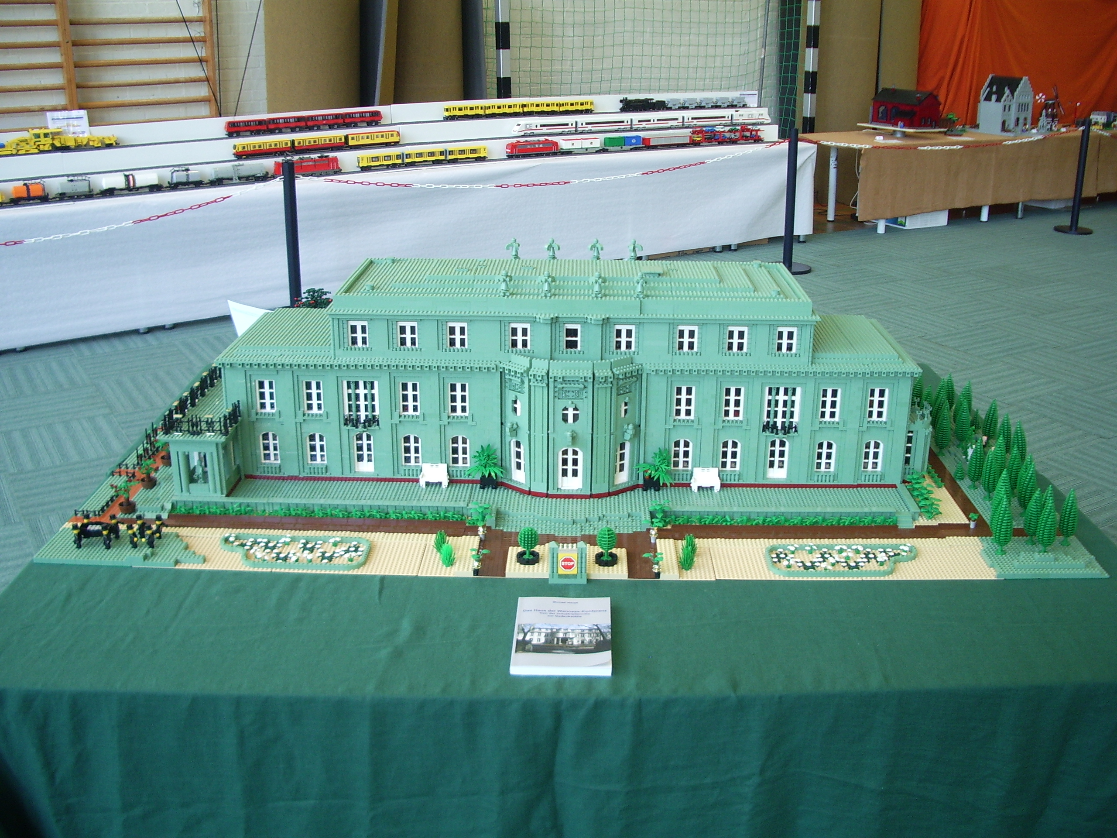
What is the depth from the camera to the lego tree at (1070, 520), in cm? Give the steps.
Edges: (1072, 489), (1066, 544)
True size across the view ≈ 9.8 cm
Size in pixels = √((1072 − 1066)² + (544 − 489)²) = 55 px
Focal length ≈ 1130 px
Depth = focal length × true size ÷ size in pixels = 1130 × 9.8 ÷ 55 = 201.3 cm
